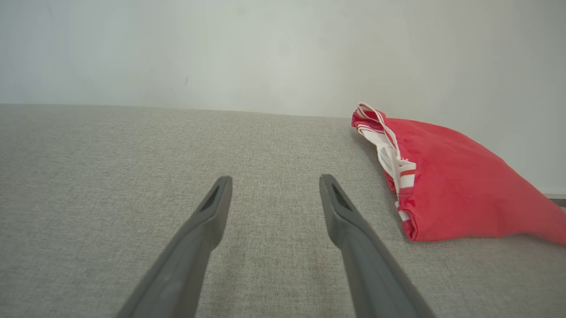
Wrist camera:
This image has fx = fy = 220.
Estimate the distance that separates the point at 153,198 and the point at 260,286.
(1) 3.3 centimetres
(2) 1.8 centimetres
(3) 6.1 centimetres
(4) 11.1 centimetres
4
I want to know how far the point at 314,33 is from the camera.
(1) 90.1 centimetres
(2) 44.2 centimetres
2
Say whether the point at 128,229 is located less than 30 centimetres from the camera that shot this.
(1) No
(2) Yes
2
Is the point at 124,178 set back farther from the camera than the point at 260,286?
(1) No
(2) Yes
2
Give the depth of the point at 153,198 relative to the camera.
(1) 9.6 centimetres
(2) 17.5 centimetres
2
Depth reading at the point at 380,110?
(1) 53.3 centimetres
(2) 112.5 centimetres
1
